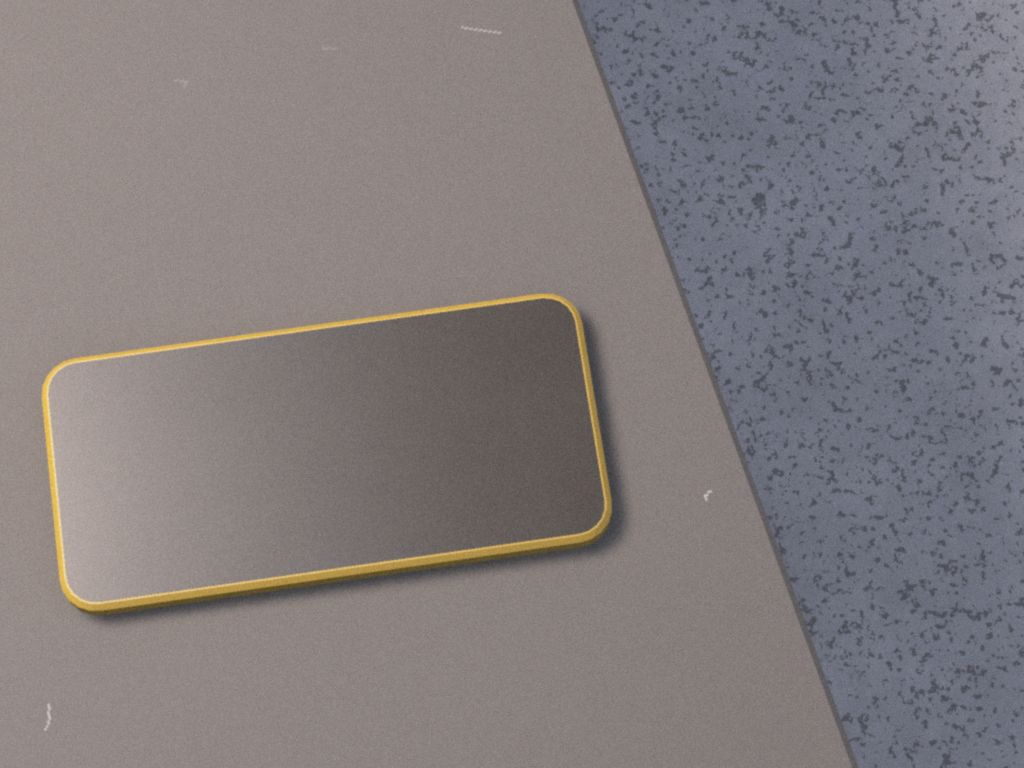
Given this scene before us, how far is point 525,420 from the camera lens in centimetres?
80.1

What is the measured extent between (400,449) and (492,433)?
1.02 inches

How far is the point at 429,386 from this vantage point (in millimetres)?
804

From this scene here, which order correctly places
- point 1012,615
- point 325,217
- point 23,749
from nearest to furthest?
point 23,749
point 325,217
point 1012,615

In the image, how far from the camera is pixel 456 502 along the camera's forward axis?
2.602ft

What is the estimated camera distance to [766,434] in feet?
4.735

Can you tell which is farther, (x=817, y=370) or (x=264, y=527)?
(x=817, y=370)

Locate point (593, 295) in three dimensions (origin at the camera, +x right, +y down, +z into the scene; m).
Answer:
(0.023, -0.025, 0.822)

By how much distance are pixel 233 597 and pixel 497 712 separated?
0.079 m

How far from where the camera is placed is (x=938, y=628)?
1.410m

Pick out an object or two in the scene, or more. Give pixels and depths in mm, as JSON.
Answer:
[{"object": "phone", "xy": [324, 454], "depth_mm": 798}]

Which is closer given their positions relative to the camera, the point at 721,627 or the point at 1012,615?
the point at 721,627

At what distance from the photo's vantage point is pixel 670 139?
1.496 m

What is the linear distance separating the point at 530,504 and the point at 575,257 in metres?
0.078

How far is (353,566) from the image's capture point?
2.583 feet

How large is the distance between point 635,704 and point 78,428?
0.564 ft

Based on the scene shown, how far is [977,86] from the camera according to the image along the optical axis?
150.5 cm

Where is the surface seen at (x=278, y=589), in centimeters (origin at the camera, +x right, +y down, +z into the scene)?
(-6.4, 5.6, 79.1)
